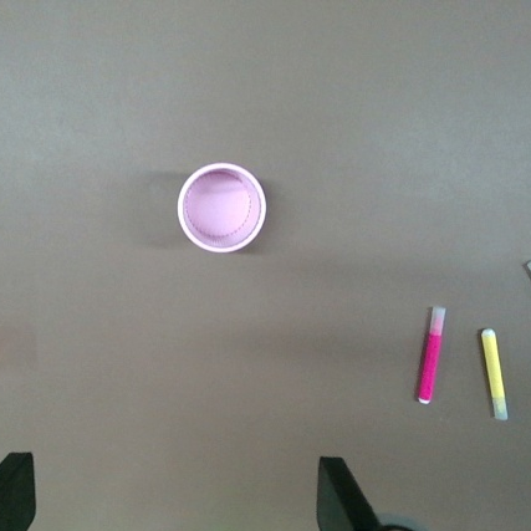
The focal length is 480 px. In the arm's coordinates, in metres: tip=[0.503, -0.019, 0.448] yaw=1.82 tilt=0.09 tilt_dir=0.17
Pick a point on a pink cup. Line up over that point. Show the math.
Pink cup: pixel (220, 199)
Going straight down, the gripper lands at: (200, 290)
Offset right in the image: about 0.026 m
Offset up in the image: about 0.111 m
Image right, in the arm's axes = (cos(yaw), sin(yaw)) = (cos(1.82), sin(1.82)) = (-0.247, 0.969)
Image up, in the arm's axes = (-sin(yaw), cos(yaw)) = (-0.969, -0.247)
Move = offset right * image right + offset up * image up = 0.026 * (-0.247, 0.969) + 0.111 * (-0.969, -0.247) = (-0.114, -0.002) m
New position = tip + move = (0.503, -0.019) + (-0.114, -0.002) = (0.389, -0.021) m
Distance to move = sqrt((-0.114)^2 + (-0.002)^2) = 0.114 m
Lined up before moving (within 0.02 m)? 0.114 >= 0.02, so no
